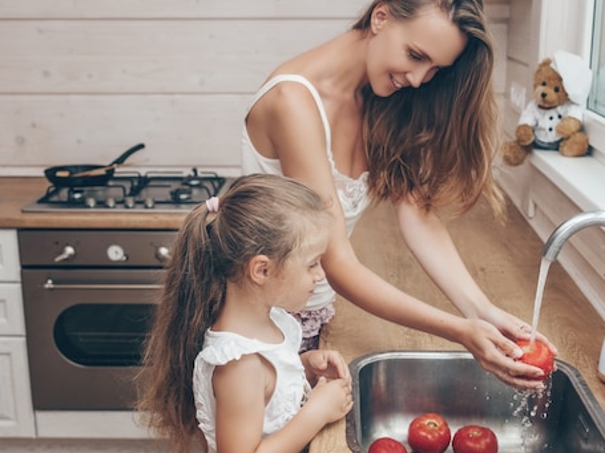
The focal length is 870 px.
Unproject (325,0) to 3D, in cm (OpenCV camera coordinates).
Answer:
(7, -73, 279)

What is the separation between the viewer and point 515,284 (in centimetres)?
184

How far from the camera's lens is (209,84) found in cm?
287

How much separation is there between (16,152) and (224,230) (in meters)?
1.94

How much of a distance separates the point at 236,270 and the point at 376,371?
0.42 metres

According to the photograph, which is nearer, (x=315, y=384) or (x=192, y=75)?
(x=315, y=384)

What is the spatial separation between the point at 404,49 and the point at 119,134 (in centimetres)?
170

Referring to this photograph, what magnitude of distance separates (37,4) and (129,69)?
350mm

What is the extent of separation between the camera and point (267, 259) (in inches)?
46.8

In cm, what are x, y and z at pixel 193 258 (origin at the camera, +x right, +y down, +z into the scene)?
(-15, 5, 123)

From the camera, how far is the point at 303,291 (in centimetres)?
122

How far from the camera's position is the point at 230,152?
2921 mm

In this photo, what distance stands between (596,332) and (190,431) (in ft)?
2.46

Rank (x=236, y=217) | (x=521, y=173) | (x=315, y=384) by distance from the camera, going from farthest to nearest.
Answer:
(x=521, y=173) > (x=315, y=384) > (x=236, y=217)

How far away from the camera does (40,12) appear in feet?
9.28

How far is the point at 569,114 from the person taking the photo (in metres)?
2.11

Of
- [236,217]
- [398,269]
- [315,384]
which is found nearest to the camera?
[236,217]

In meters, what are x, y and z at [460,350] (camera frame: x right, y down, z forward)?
(0.28, 0.22, 1.52)

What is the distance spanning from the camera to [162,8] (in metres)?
2.82

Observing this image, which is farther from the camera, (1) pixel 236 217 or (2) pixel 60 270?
(2) pixel 60 270

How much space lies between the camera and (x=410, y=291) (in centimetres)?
184

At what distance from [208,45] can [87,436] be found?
50.8 inches
